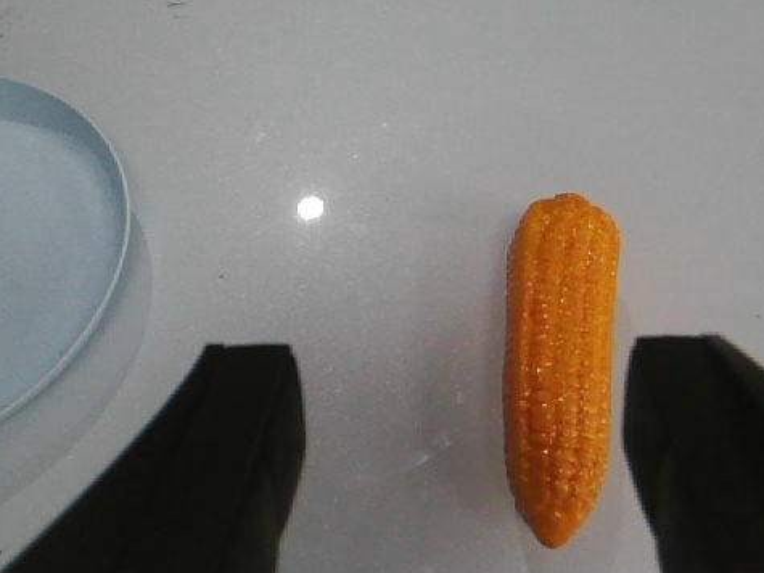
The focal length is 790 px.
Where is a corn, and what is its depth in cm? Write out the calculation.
Location: (563, 259)
Edge pixels: (550, 546), (567, 194)
Size in the image = sqrt((567 - 550)^2 + (546 - 194)^2) = 352 px
True size ≈ 13.5 cm
Depth = focal length * true size / size in the image = 790 * 13.5 / 352 = 30.3 cm
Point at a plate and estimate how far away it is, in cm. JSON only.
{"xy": [29, 179], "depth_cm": 37.9}
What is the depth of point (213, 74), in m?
0.418
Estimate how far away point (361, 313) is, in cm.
34.6
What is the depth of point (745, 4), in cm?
45.5
